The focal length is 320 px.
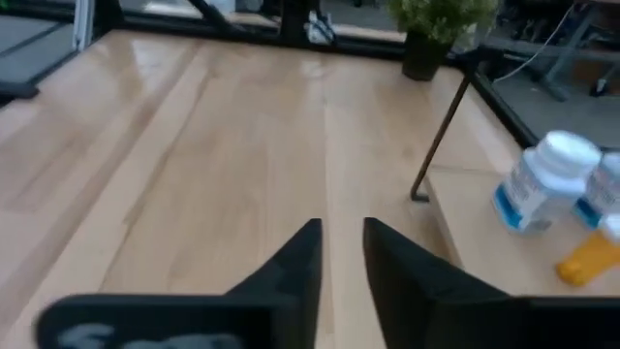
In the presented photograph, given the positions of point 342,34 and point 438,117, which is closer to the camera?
point 438,117

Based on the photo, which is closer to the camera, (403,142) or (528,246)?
(528,246)

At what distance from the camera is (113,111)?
42.4cm

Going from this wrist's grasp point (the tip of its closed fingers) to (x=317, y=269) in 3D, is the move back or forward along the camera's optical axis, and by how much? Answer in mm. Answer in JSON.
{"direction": "back", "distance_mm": 31}

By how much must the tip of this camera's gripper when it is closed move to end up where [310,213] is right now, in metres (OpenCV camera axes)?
(-0.012, 0.020, 0.222)

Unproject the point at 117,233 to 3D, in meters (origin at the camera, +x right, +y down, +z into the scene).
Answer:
(-0.179, 0.052, 0.288)

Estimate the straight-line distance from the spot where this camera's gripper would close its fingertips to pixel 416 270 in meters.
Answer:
0.044

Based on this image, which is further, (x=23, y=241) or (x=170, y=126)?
(x=170, y=126)

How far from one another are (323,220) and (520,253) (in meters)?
0.179

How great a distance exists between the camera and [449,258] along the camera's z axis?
0.309 m

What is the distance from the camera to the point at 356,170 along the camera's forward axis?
15.41 inches

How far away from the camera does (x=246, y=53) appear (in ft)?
1.987

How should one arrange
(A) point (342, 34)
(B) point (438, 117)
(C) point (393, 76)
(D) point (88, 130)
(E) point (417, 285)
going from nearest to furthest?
(E) point (417, 285) < (D) point (88, 130) < (B) point (438, 117) < (C) point (393, 76) < (A) point (342, 34)

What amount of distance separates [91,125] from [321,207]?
312mm

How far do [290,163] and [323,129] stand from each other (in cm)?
9.0

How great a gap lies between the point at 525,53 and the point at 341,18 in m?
1.907

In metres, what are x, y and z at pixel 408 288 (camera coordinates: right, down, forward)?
(0.021, 0.024, 0.069)

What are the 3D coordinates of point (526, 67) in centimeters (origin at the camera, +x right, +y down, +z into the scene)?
(206.4, -105.5, 299.1)

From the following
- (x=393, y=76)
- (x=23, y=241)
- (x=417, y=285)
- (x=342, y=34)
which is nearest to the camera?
(x=417, y=285)

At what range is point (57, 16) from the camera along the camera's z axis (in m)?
0.616

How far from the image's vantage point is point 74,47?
54.1cm

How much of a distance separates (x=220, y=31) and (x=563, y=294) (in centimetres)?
66.6

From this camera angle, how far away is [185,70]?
20.94 inches

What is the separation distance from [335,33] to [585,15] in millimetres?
2991

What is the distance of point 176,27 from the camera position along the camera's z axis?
0.626 m

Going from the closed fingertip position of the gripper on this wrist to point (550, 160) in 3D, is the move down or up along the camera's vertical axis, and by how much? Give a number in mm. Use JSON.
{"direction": "up", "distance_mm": 32}

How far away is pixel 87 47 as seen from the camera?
1.813 ft
